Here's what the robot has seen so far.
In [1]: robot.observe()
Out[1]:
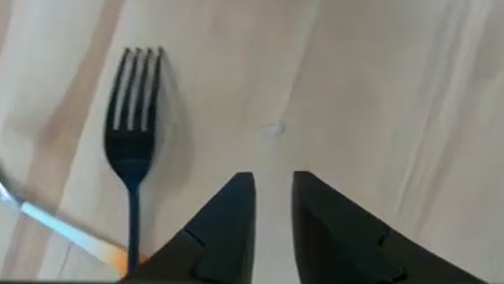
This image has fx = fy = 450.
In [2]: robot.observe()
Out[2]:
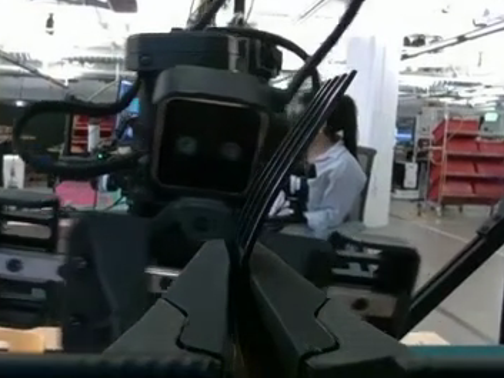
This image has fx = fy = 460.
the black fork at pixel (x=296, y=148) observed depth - 108mm
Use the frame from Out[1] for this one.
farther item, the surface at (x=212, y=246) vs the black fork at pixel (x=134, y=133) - The black fork at pixel (x=134, y=133)
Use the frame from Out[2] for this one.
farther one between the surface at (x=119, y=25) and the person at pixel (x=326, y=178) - The surface at (x=119, y=25)
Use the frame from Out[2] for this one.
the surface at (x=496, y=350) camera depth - 544mm
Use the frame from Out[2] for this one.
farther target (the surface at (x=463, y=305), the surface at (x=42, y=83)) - The surface at (x=42, y=83)
